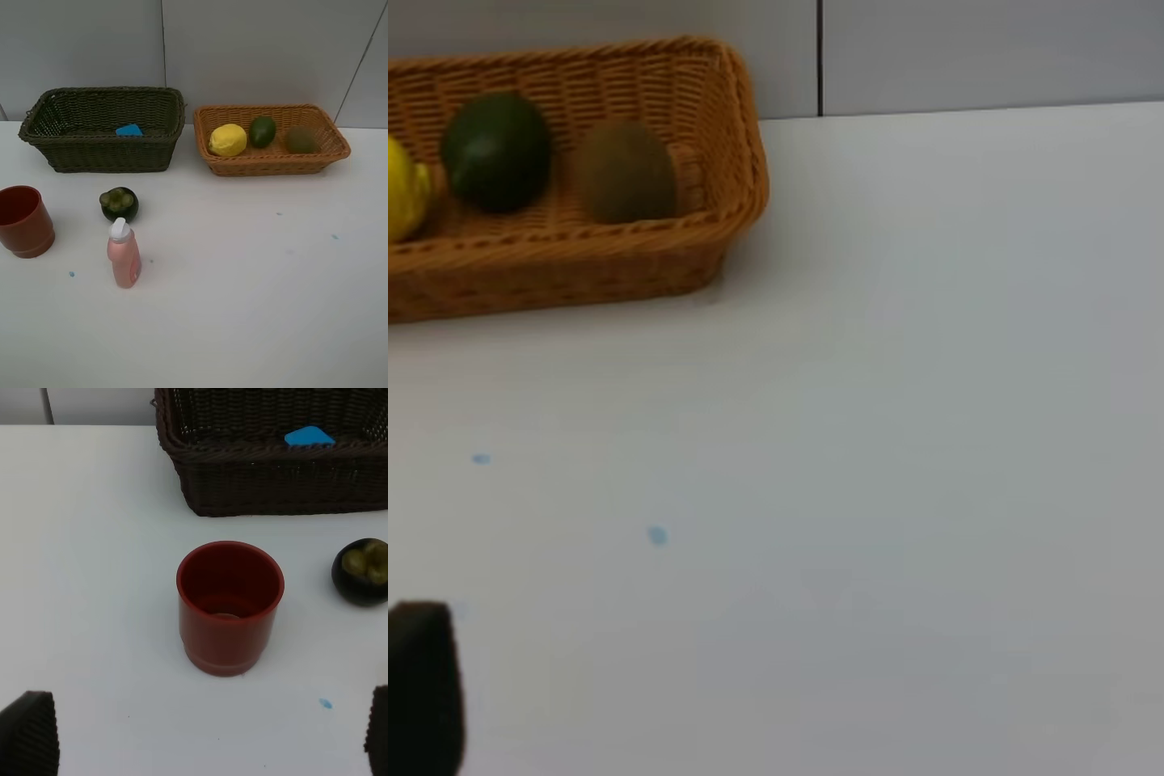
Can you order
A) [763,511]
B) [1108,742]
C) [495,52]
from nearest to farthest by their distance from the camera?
[1108,742], [763,511], [495,52]

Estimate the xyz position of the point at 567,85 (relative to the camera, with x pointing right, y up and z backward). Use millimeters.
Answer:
(-132, 191, -625)

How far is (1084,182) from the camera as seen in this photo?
62.8cm

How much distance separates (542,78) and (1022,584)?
0.42 metres

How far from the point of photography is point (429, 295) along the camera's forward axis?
1.717ft

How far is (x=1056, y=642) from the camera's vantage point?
16.06 inches

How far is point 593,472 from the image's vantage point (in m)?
0.48

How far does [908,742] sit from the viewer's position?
0.38 metres

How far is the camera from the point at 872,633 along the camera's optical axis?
41.4 centimetres

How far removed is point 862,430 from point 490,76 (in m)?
0.33

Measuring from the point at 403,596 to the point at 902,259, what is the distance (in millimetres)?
327

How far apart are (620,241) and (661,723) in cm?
23.2

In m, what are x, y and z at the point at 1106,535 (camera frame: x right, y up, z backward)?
(0.151, -0.068, -0.444)

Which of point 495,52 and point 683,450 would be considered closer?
point 683,450

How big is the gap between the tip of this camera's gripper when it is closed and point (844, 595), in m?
0.31

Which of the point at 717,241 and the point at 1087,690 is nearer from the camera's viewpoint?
the point at 1087,690

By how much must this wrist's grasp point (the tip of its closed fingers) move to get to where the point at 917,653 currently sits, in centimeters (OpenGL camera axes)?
(5.1, -8.0, -28.7)

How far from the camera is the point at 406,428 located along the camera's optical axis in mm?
500

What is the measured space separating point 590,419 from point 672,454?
0.163ft

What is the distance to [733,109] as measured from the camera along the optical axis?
57.2 cm

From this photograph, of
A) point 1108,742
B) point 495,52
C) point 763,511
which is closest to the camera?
point 1108,742

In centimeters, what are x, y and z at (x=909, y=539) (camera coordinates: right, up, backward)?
(6.1, -6.9, -44.5)

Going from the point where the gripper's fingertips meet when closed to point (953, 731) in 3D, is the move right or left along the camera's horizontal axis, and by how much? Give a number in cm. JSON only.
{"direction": "right", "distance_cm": 6.2}

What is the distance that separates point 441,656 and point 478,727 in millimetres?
305

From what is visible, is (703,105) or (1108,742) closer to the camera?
(1108,742)

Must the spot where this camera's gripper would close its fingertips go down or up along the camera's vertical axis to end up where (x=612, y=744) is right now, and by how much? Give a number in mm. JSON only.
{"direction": "down", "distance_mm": 108}

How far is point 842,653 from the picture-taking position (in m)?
0.41
